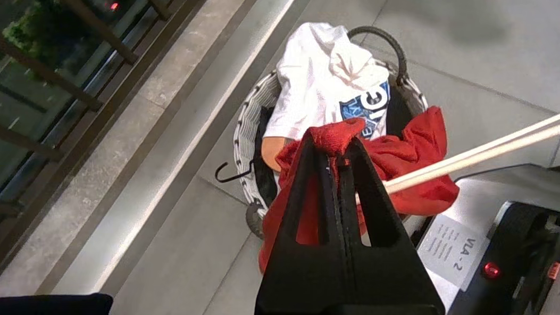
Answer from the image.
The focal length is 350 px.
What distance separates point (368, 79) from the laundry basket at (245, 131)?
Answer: Best guess: 25.9 centimetres.
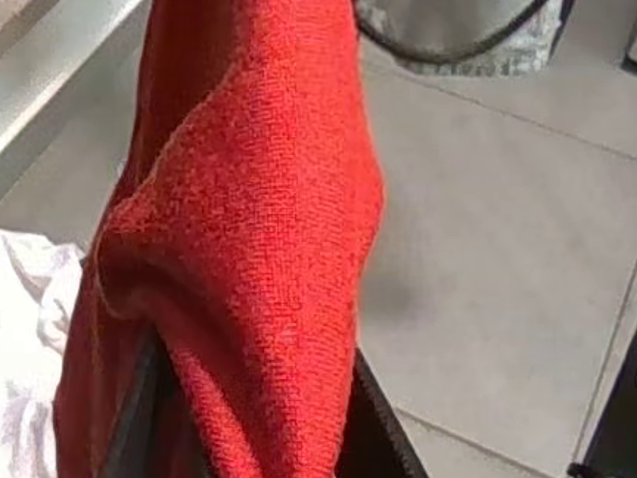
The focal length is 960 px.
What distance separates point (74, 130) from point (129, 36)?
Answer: Best guess: 20.1 centimetres.
